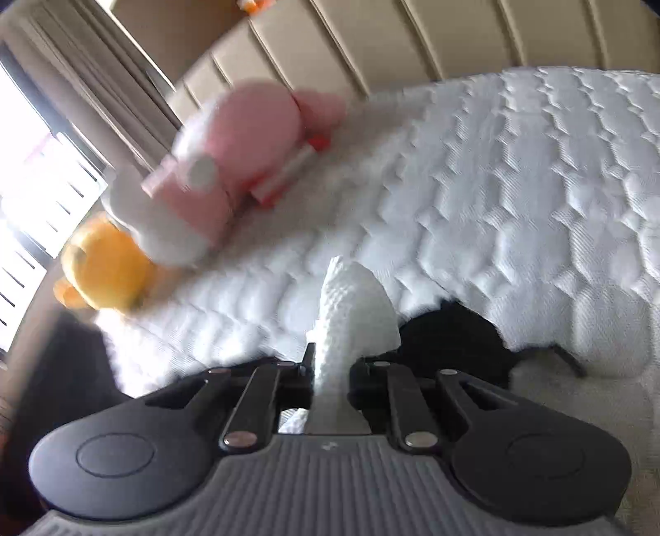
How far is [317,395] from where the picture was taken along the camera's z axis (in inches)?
3.90

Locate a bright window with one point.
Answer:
(25, 215)

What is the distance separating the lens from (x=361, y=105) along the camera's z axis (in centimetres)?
61.0

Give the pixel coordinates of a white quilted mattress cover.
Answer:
(516, 186)

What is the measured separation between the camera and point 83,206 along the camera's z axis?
1.704m

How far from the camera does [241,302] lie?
15.30 inches

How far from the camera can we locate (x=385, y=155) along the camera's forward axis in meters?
0.422

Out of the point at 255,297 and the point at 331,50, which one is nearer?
the point at 255,297

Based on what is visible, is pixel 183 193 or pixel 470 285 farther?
pixel 183 193

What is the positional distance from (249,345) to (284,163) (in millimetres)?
333

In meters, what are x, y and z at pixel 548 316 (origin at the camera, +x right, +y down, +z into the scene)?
(0.159, 0.027, 0.183)

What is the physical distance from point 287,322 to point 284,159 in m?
0.324

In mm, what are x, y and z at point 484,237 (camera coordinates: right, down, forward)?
(140, -38, 254)

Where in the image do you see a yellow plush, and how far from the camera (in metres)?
(103, 268), 0.504 metres

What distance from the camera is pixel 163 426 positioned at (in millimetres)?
53

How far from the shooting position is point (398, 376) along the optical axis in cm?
9.0

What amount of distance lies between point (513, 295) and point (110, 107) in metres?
2.007

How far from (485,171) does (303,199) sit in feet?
0.897

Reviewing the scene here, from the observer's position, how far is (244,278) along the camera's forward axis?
0.417 meters

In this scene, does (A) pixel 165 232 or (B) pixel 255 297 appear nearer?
(B) pixel 255 297

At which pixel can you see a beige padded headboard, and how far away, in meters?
[371, 45], 0.514 meters
